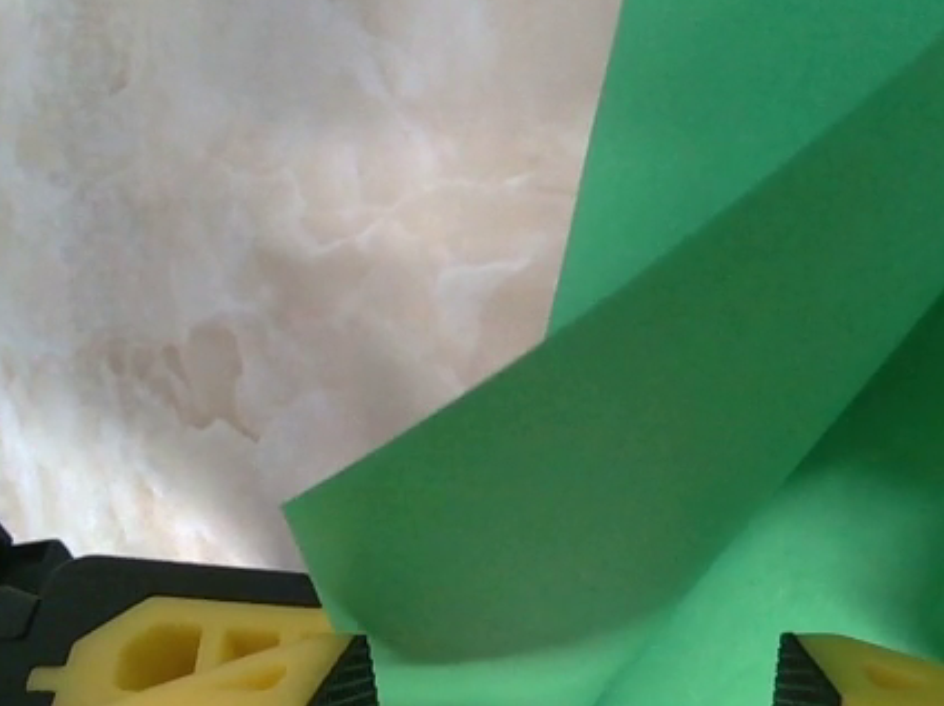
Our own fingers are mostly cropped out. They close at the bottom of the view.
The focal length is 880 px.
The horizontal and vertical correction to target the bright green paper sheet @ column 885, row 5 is 3 centimetres to the right and 6 centimetres up.
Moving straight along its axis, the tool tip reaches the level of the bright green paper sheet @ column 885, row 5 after 3 centimetres.
